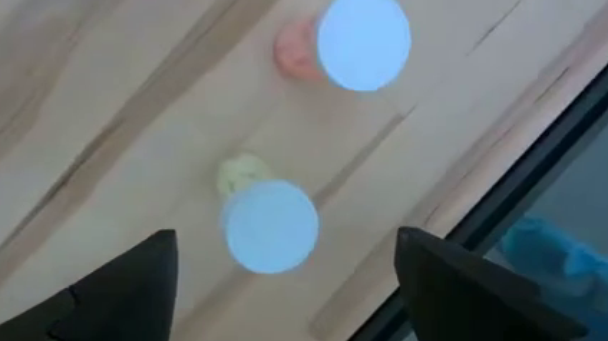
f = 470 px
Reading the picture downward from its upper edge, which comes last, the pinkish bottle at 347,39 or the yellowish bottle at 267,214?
The yellowish bottle.
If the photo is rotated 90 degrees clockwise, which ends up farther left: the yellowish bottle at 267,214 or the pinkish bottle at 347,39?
The yellowish bottle.
